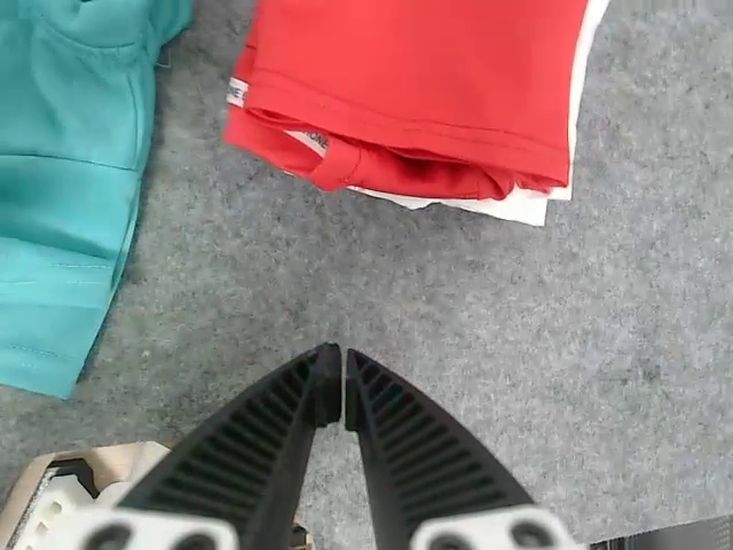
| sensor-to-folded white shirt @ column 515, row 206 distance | 26.9 cm |
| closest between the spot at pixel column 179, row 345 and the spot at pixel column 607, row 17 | The spot at pixel column 179, row 345 |
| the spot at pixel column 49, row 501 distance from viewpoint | 22.1 cm |
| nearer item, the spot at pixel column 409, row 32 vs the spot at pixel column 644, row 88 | The spot at pixel column 409, row 32 |
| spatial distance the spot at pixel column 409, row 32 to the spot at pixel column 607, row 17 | 13.8 cm |
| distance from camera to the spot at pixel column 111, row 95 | 22.4 cm |
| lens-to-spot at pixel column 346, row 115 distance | 20.7 cm |
